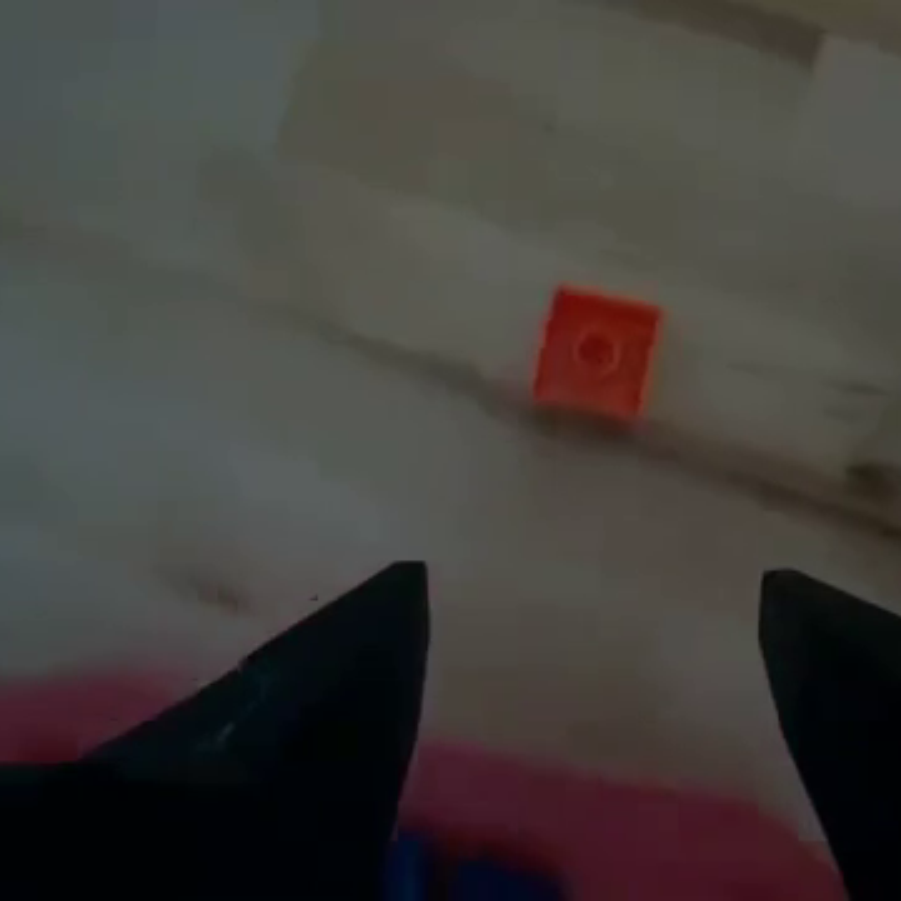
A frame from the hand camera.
Estimate the distance between the camera and the small orange block at (591, 349).
Roughly 0.228 meters

